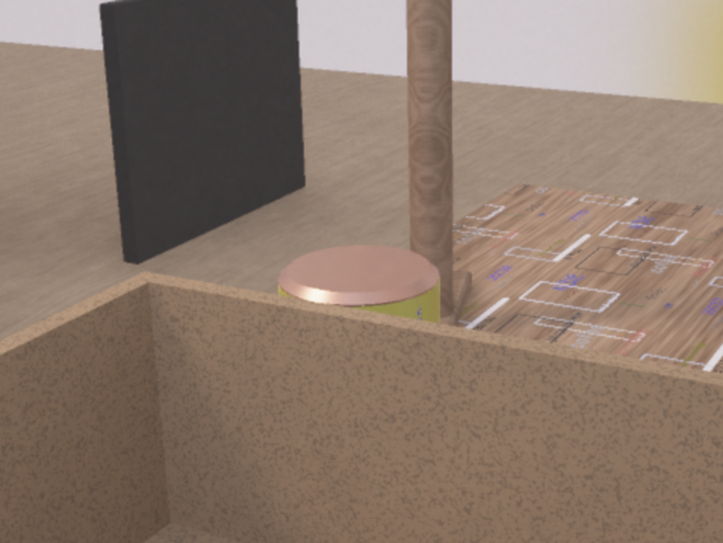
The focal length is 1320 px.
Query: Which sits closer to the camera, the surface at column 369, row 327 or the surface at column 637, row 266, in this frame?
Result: The surface at column 369, row 327
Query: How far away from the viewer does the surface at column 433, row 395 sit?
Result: 50.9 centimetres
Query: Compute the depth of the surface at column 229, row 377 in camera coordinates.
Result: 55.8 centimetres
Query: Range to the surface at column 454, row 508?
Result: 52.1 centimetres
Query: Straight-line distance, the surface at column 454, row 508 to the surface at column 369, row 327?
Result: 8.0 centimetres
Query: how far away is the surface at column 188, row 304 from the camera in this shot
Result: 55.7 centimetres
